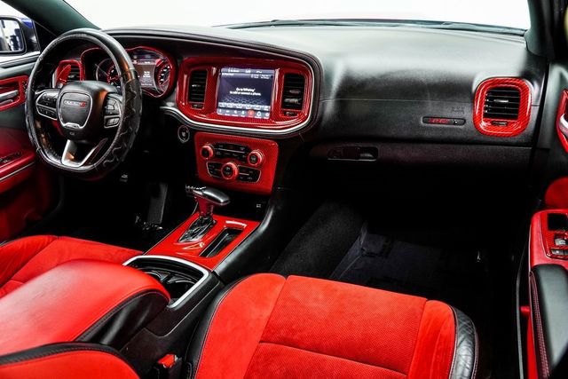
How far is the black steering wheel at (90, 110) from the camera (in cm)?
117.0
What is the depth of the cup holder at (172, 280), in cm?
96.0
